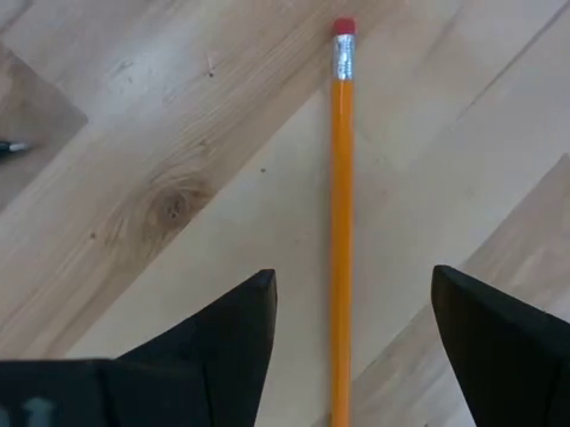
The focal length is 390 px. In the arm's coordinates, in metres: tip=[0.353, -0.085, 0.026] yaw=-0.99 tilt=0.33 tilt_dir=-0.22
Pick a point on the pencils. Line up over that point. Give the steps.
Pencils: pixel (341, 214)
Going straight down, the gripper lands at: (324, 259)
Gap right in the image ≈ 0.005 m
Gap up in the image ≈ 0.017 m
Image right, in the arm's axes = (cos(yaw), sin(yaw)) = (cos(-0.99), sin(-0.99)) = (0.549, -0.836)
Image up, in the arm's axes = (-sin(yaw), cos(yaw)) = (0.836, 0.549)
Move = gap right · image right + gap up · image up = 0.005 · (0.549, -0.836) + 0.017 · (0.836, 0.549) = (0.017, 0.005) m
New position = tip + move = (0.353, -0.085) + (0.017, 0.005) = (0.370, -0.080) m
Distance to move = √(0.017² + 0.005²) = 0.018 m
Lined up before moving (within 0.02 m)? 0.018 < 0.02, so yes
